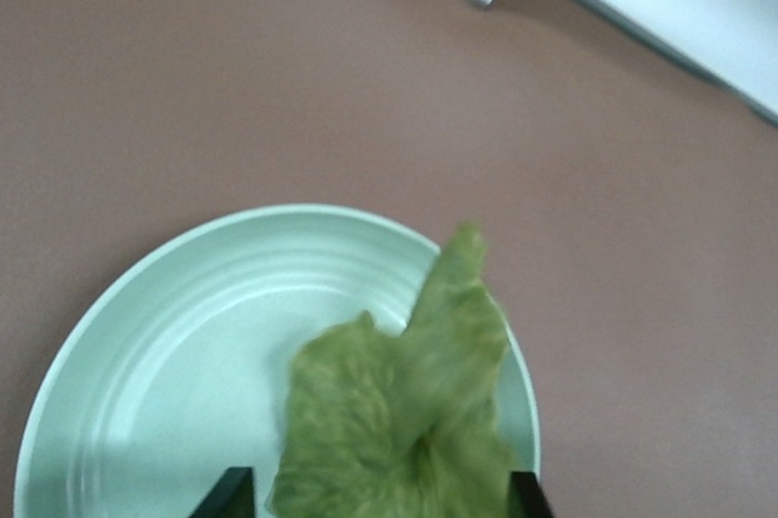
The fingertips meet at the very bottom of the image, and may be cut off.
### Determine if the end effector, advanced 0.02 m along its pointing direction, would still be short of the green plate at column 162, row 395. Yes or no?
yes

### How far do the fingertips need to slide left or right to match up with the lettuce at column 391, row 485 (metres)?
Measured sideways from the fingers, the position of the lettuce at column 391, row 485 is 0.001 m right.

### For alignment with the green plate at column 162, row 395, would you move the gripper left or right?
With the gripper as reference, the green plate at column 162, row 395 sits to the left.

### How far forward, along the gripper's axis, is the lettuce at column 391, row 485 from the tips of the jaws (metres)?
Counting only the direction the gripper points, the lettuce at column 391, row 485 is ahead of the jaw tips by 0.038 m.

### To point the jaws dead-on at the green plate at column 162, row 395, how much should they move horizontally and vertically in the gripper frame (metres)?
Aligning the claw with the green plate at column 162, row 395 in the tool frame takes 0.083 m left and 0.023 m up.

